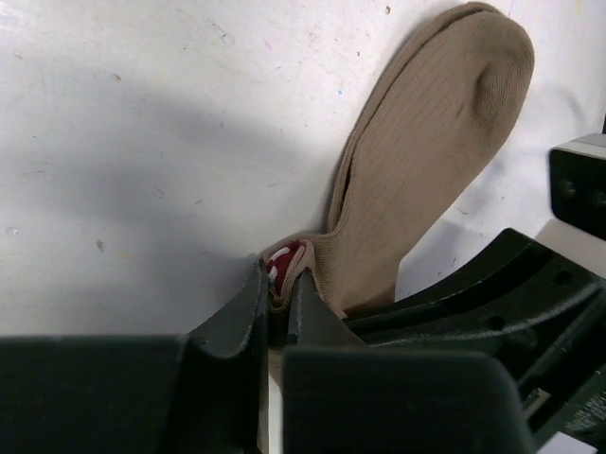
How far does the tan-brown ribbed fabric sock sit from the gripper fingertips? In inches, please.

4.5 inches

